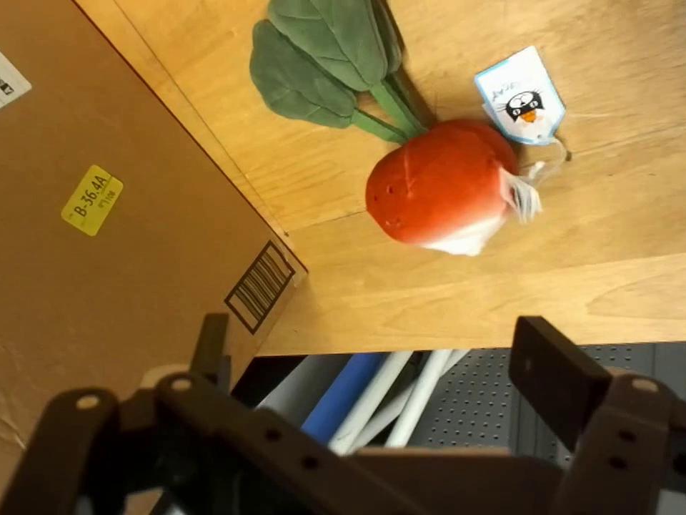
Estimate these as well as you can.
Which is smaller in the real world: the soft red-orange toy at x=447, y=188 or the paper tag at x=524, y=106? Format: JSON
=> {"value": "paper tag"}
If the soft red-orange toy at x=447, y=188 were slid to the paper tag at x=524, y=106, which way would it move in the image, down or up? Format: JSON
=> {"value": "up"}
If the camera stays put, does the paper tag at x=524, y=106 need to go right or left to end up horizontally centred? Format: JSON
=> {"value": "left"}
